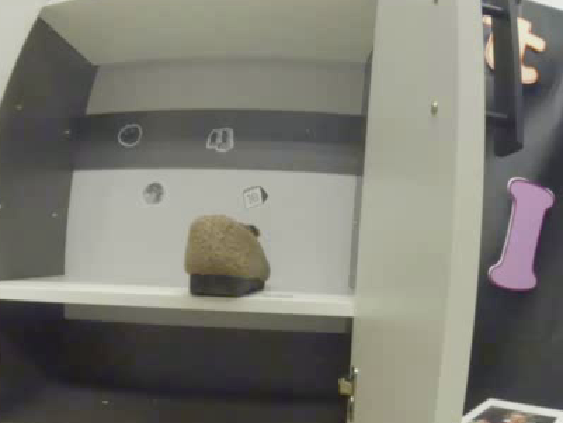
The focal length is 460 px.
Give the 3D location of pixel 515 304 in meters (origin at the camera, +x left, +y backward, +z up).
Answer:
(-0.525, -0.890, -0.219)

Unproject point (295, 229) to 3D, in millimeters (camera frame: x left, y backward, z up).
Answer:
(-22, -718, -33)

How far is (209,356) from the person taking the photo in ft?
2.20

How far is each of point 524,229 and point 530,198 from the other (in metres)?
0.09

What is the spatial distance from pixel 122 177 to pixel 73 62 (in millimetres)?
259

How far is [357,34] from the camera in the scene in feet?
2.10

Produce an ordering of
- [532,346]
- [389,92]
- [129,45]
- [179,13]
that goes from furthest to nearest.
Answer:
[532,346], [129,45], [179,13], [389,92]

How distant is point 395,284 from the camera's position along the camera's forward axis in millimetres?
294

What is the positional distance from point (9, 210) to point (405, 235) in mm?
534

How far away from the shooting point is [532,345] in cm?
86.1

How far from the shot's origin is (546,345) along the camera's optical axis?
852 mm

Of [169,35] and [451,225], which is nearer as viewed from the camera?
[451,225]

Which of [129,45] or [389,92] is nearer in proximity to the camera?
[389,92]

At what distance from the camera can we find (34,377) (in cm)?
56.9

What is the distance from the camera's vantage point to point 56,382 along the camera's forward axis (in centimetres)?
62.7

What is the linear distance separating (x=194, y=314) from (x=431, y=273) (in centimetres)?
52.5

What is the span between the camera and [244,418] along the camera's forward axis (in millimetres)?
537

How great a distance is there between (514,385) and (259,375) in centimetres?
62.0

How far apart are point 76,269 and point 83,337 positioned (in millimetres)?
133

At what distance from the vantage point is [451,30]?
0.756 ft

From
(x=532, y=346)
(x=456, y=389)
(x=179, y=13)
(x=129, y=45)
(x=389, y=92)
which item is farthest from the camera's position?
(x=532, y=346)

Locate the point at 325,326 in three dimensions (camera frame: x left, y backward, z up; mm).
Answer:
(-65, -665, -199)

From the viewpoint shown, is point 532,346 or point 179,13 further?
point 532,346
